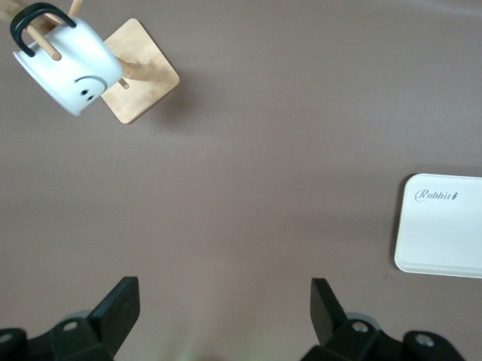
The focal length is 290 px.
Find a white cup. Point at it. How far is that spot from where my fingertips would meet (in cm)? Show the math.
Where the fingertips would meet: pixel (225, 293), depth ≈ 16.4 cm
White cup: pixel (87, 69), depth ≈ 32.4 cm
Forward = object depth − fingertip depth = 32.4 − 16.4 = 16.0 cm
Right of the fingertips ≈ -16.4 cm
Down from the fingertips ≈ -19.0 cm
Total distance = √(forward² + right² + down²) = √(16.0² + (-16.4)² + (-19.0)²) = 29.8 cm
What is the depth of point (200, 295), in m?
0.686
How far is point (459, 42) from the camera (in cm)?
57.5
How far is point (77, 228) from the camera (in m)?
0.679
